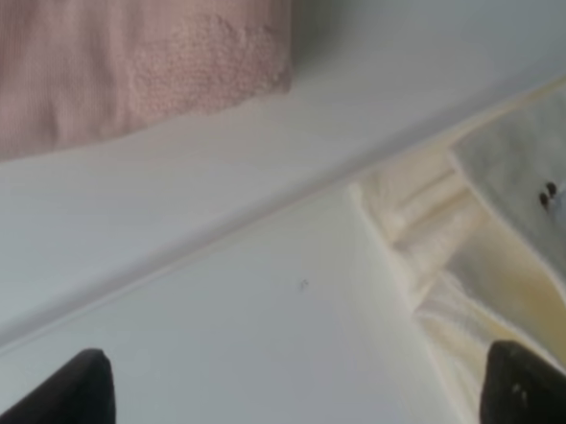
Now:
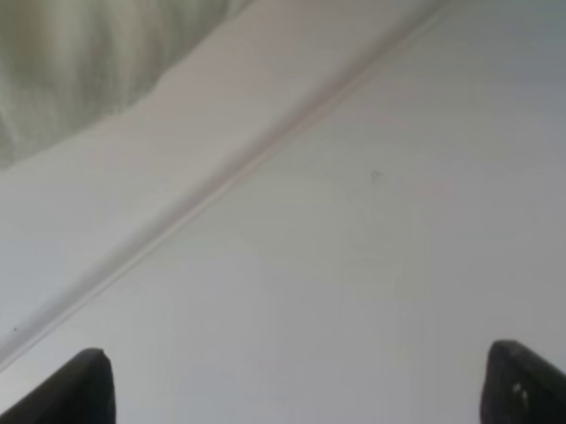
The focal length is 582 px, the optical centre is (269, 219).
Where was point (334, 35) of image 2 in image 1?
[286, 153]
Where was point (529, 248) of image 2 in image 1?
[420, 376]
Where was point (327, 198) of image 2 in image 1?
[251, 296]
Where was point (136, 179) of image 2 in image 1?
[70, 244]
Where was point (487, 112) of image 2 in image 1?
[404, 248]
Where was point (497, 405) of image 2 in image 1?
on the gripper
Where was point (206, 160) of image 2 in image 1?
[144, 239]
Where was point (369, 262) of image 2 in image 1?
[278, 364]
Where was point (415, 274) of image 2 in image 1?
[317, 383]
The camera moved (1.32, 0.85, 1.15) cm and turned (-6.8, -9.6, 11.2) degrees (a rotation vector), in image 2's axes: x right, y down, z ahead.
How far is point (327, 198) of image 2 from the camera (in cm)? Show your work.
Match in image 1: (251, 296)
Lens distortion: small
Corrected for the turn = (251, 296) rotated by (6.8, 9.6, -11.2) degrees = (357, 220)
Shift in x = 357 - 327 = 30 px
Pixels from centre = 357 - 269 = 88 px
Depth = (focal length × move right - pixels from centre × move ahead) / shift = (582 × 1.32 - 88 × 1.15) / 30 = (768.24 - 101.2) / 30 = 667.04 / 30 = 22.2 cm
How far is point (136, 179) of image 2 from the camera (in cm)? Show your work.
Match in image 1: (70, 244)
Lens distortion: small
Corrected for the turn = (70, 244) rotated by (6.8, 9.6, -11.2) degrees = (175, 203)
Shift in x = 175 - 136 = 39 px
Pixels from centre = 175 - 269 = -94 px
Depth = (focal length × move right - pixels from centre × move ahead) / shift = (582 × 1.32 - (-94) × 1.15) / 39 = (768.24 - (-108.1)) / 39 = 876.34 / 39 = 22.5 cm
